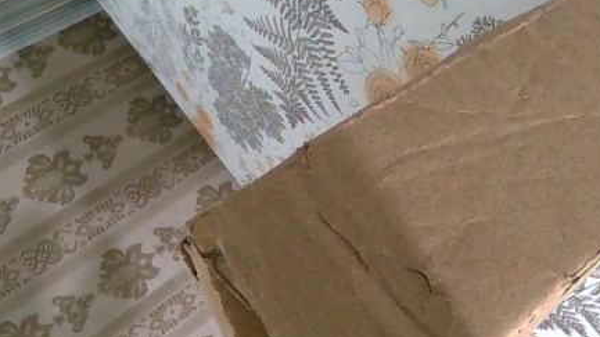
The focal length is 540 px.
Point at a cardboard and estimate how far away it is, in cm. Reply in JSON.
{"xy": [377, 271], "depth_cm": 9.5}
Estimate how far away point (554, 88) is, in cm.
11.5
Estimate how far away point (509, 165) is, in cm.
10.6
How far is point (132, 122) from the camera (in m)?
0.681
